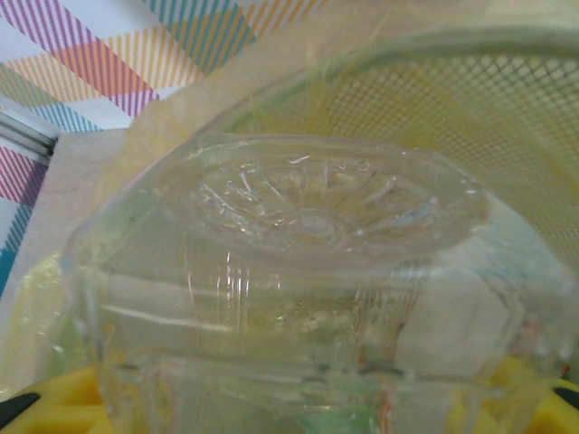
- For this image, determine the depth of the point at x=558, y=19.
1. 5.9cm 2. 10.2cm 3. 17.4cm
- 2. 10.2cm
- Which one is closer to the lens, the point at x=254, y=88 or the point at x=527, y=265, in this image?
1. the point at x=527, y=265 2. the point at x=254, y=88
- 2. the point at x=254, y=88
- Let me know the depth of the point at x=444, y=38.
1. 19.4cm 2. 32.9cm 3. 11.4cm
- 3. 11.4cm
